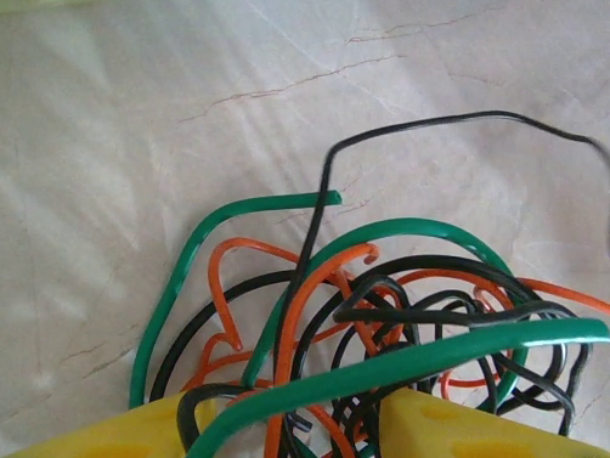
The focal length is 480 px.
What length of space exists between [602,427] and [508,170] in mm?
123

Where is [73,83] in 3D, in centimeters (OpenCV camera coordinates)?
(-4.7, -2.9, 9.5)

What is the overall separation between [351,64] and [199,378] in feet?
0.30

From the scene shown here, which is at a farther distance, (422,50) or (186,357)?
(422,50)

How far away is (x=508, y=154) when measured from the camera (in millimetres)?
169

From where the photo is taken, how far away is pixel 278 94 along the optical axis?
120 millimetres

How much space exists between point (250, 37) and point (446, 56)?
0.228 feet

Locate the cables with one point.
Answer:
(400, 305)

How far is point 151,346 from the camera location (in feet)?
0.33

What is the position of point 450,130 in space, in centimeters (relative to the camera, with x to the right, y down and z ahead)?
(4.6, -3.1, 15.3)

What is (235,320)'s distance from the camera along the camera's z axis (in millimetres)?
113

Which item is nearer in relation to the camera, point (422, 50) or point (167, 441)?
point (167, 441)

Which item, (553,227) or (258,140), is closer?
(258,140)

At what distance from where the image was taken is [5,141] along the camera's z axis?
0.289 feet

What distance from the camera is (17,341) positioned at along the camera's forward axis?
0.09 m

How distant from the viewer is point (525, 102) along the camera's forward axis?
0.574 ft

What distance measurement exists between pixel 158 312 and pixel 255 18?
0.07 metres

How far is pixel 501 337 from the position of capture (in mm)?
61
